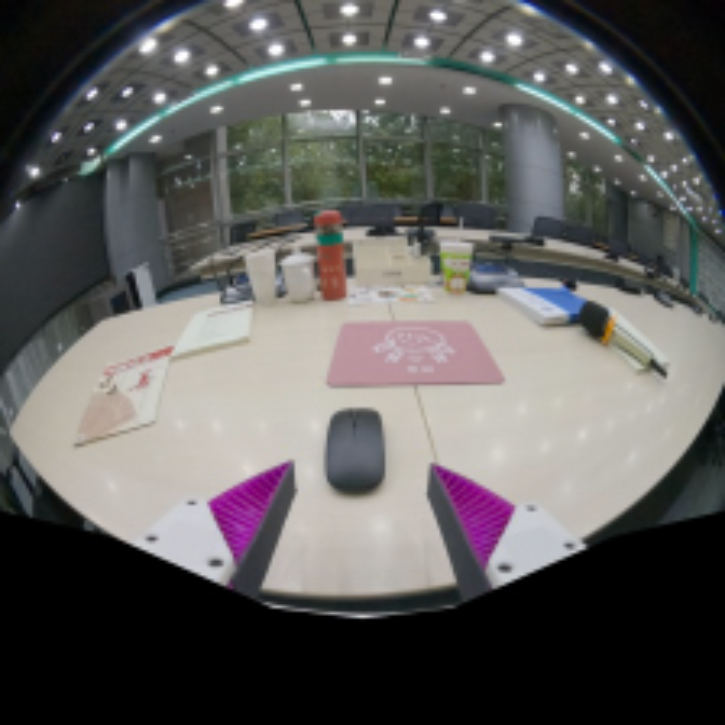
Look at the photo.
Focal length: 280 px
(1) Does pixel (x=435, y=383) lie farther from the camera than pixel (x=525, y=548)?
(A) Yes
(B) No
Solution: A
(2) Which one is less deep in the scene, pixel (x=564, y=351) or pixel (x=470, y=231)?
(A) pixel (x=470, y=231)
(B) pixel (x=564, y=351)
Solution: B
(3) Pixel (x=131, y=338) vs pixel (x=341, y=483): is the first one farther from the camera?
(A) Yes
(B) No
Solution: A
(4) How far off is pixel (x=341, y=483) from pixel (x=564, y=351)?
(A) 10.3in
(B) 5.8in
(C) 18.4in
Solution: C
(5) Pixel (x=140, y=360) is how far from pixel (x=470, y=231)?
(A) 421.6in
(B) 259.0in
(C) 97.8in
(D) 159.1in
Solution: C
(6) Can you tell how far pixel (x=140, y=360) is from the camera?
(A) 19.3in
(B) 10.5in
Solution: A
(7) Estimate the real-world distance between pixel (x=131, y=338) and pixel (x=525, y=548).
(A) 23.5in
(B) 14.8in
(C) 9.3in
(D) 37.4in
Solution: D
